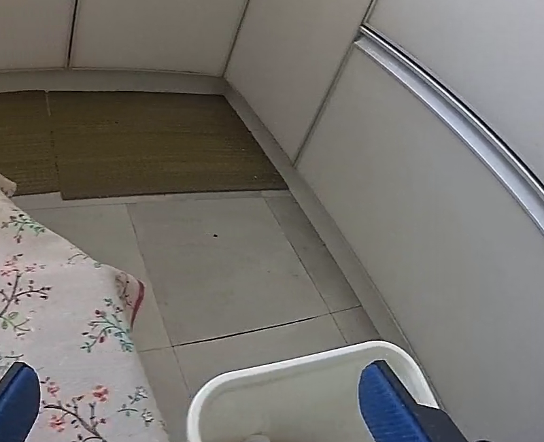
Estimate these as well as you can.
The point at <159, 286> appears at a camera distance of 63.3 centimeters.
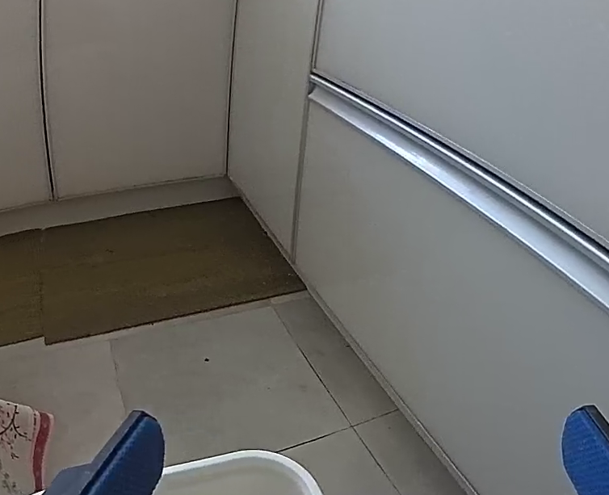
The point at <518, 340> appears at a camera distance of 39.8 centimeters.
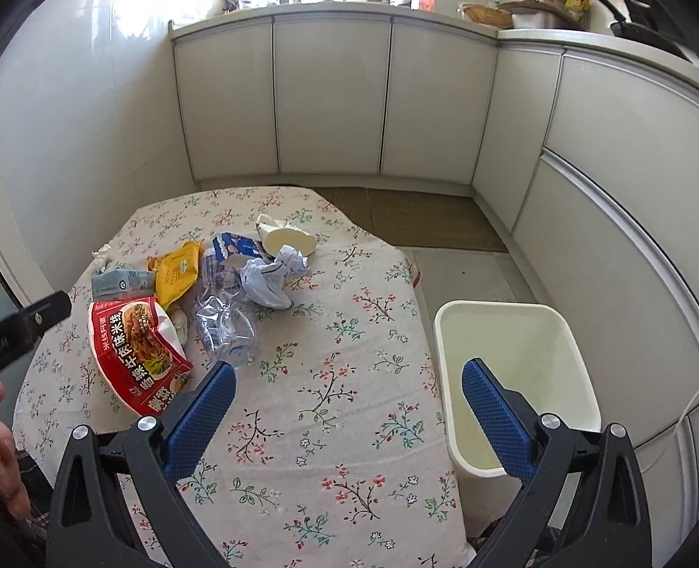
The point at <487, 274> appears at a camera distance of 79.1 centimeters.
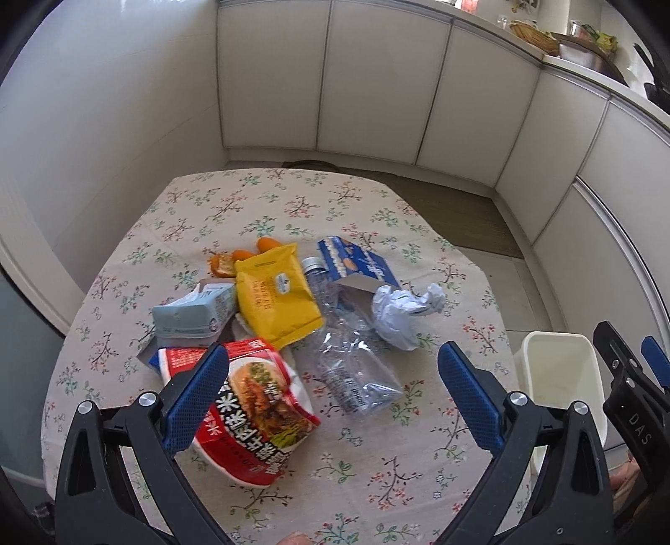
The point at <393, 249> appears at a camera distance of 36.5 centimeters.
